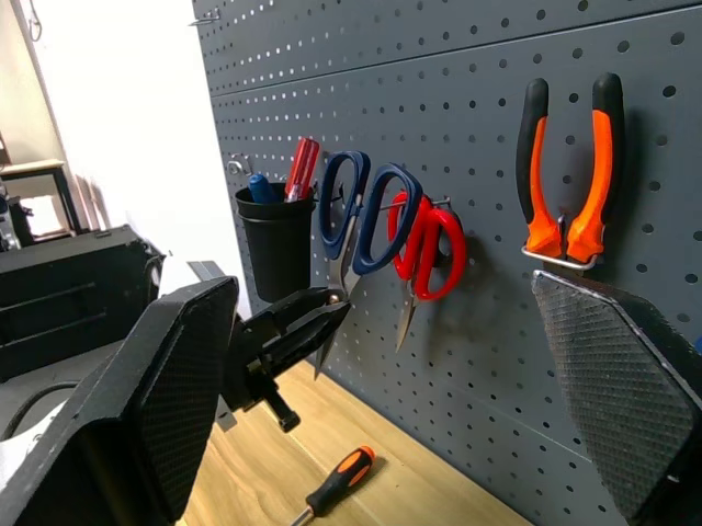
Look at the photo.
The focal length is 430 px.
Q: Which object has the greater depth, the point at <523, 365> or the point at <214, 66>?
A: The point at <214, 66>.
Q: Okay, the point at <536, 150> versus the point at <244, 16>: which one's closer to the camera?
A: The point at <536, 150>.
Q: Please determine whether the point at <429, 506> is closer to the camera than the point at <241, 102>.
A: Yes.
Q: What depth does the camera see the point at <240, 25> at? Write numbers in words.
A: Five hundred thirty-nine millimetres.
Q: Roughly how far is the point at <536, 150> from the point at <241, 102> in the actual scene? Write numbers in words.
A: Four hundred sixty-eight millimetres.
